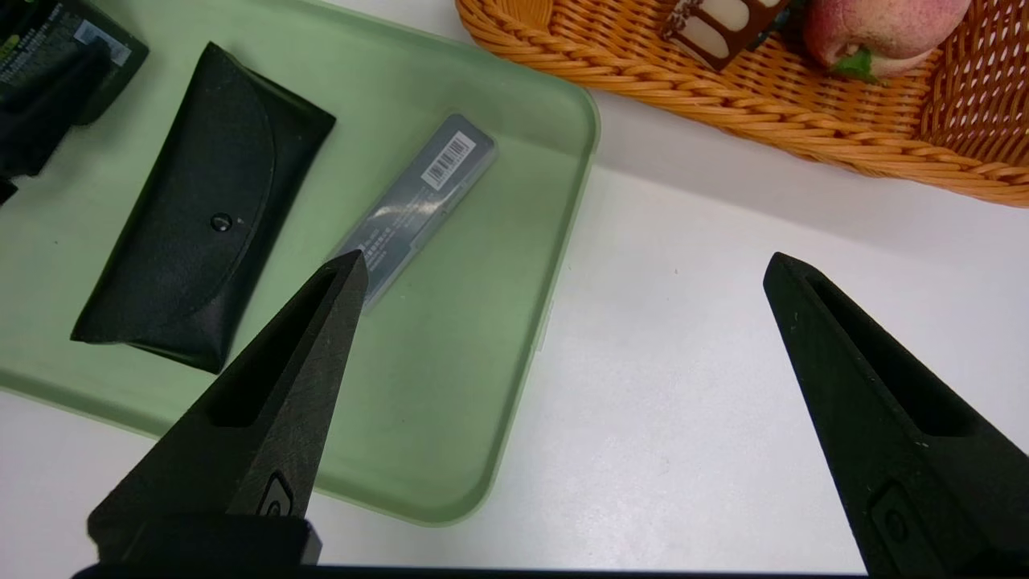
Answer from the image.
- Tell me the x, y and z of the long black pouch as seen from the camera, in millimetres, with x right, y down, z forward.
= [-185, 3, 275]
